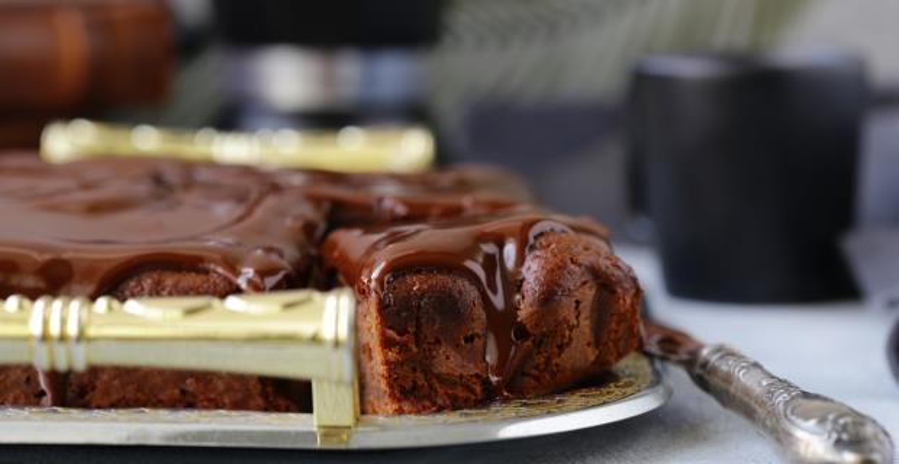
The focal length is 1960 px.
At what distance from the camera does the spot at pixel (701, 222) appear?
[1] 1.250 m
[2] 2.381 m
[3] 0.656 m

3

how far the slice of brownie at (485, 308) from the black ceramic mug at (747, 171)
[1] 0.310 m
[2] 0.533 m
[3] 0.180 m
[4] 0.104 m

3

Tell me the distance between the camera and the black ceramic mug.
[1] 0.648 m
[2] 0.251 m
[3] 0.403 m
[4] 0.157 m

1

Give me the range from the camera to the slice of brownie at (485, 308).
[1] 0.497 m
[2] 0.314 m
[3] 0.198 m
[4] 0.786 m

1

